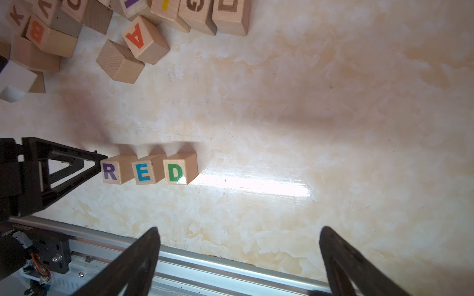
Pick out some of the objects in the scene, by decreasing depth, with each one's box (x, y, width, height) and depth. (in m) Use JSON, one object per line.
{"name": "wooden letter block", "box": [100, 155, 37, 30], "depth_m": 0.215}
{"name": "wooden letter block", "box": [132, 153, 34, 32], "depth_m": 0.203}
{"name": "wooden letter block", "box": [163, 153, 35, 32], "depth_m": 0.194}
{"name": "wooden letter block", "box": [61, 0, 52, 34], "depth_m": 0.191}
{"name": "wooden letter block", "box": [96, 40, 48, 44], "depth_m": 0.186}
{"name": "wooden letter block", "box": [122, 16, 48, 48], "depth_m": 0.176}
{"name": "wooden letter block", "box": [178, 0, 39, 35], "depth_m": 0.160}
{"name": "wooden letter block", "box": [212, 0, 39, 36], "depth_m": 0.155}

